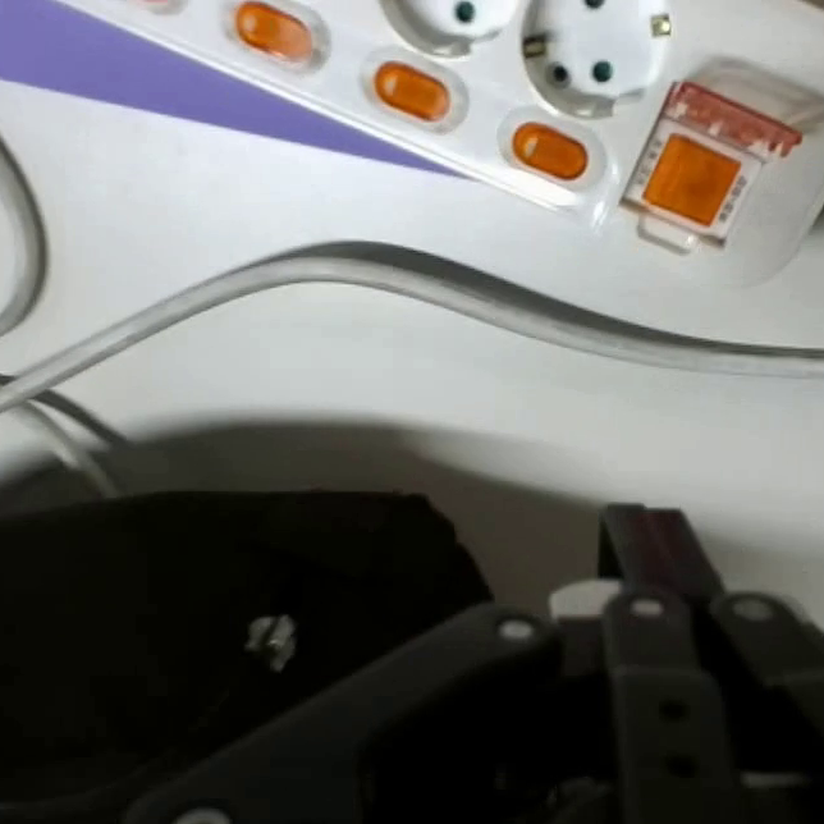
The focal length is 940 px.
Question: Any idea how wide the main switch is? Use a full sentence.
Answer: The width across the main switch works out to 2.2 centimeters.

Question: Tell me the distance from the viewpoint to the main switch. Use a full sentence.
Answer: The z-distance from the camera to the main switch is 26.5 centimeters.

